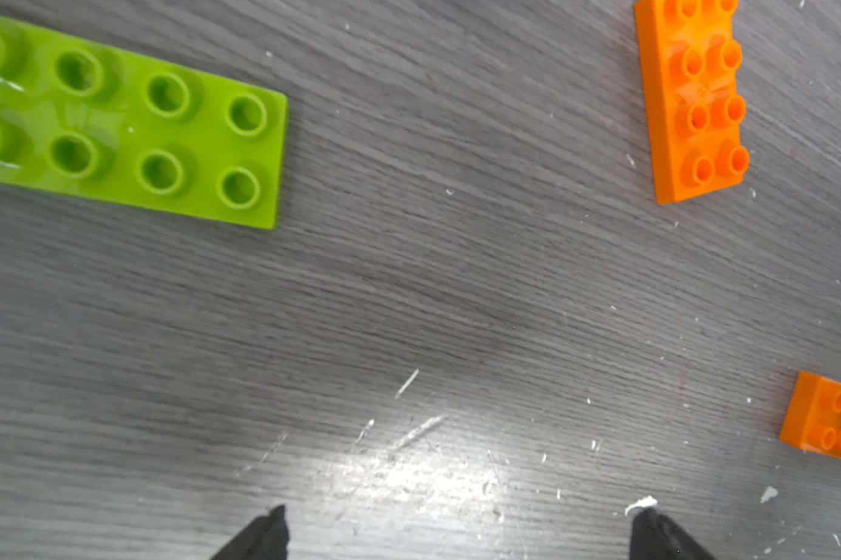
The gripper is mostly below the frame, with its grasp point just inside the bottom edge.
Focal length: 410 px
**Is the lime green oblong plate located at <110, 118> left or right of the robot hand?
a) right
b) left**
b

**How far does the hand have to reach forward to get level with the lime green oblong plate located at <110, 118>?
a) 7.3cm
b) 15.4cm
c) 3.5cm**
c

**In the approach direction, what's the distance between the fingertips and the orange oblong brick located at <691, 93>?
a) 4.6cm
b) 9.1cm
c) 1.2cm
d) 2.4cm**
b

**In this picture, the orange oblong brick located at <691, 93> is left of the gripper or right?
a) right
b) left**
a

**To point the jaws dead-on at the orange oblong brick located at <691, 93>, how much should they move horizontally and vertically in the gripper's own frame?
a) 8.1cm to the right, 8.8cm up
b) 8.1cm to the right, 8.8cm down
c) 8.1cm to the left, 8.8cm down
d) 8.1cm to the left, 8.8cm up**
a

